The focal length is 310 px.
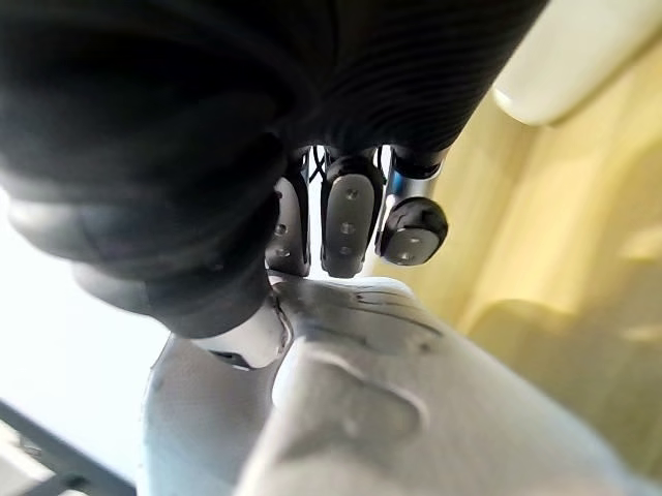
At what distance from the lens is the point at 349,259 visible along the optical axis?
0.12 meters

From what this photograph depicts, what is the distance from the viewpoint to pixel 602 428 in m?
0.14

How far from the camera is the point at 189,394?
89 millimetres

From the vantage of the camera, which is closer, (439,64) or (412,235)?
(439,64)

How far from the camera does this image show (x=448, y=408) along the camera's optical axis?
0.279 ft

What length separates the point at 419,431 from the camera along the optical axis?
0.258ft

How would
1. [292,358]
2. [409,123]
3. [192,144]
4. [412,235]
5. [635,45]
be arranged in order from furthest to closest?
[635,45] > [412,235] > [292,358] > [409,123] > [192,144]

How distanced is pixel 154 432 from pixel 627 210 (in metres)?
0.22

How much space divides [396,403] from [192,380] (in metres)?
0.06

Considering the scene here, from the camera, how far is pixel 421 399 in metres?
0.09

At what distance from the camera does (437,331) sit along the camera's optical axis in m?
0.11

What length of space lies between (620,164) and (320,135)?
0.591 ft

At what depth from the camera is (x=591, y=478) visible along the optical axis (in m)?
0.08

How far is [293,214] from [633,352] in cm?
16.5

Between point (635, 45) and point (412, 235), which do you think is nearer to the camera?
point (412, 235)

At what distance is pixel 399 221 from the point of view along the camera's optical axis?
0.11 meters

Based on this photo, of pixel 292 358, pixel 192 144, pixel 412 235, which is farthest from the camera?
pixel 412 235

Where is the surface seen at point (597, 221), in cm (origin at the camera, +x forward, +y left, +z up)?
(16.4, -14.7, 2.1)

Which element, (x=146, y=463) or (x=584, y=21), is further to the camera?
(x=584, y=21)

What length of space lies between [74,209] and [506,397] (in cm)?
11.2

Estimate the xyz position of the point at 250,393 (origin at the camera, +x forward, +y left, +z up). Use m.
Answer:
(0.092, 0.021, -0.039)

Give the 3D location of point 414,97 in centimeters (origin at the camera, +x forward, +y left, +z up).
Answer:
(6.1, -1.8, 3.2)

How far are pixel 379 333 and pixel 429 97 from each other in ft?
0.23
